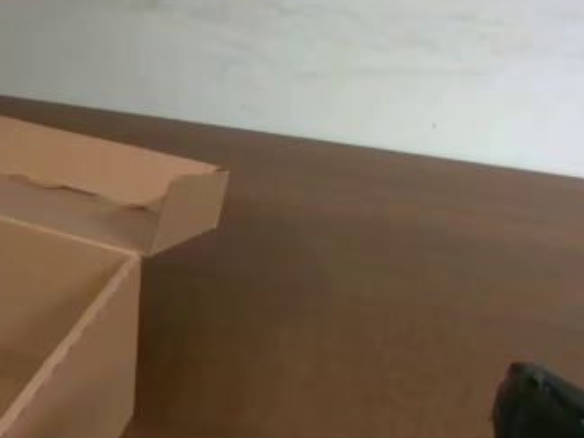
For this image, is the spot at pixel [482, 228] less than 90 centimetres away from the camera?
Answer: Yes.
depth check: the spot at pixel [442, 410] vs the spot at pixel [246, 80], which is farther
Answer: spot at pixel [246, 80]
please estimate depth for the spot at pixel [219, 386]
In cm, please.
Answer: 32.5
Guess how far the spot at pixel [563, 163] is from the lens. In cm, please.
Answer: 64.6
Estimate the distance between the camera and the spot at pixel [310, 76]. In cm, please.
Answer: 60.6
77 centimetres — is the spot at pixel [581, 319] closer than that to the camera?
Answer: Yes.
